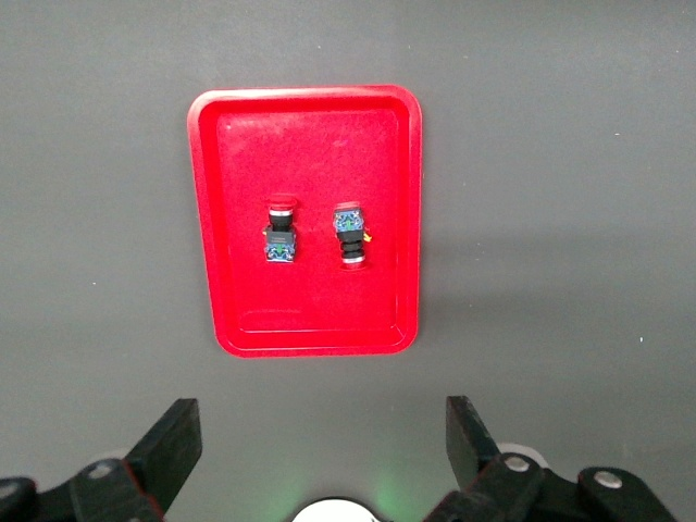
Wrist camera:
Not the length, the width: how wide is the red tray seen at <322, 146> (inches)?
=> about 10 in
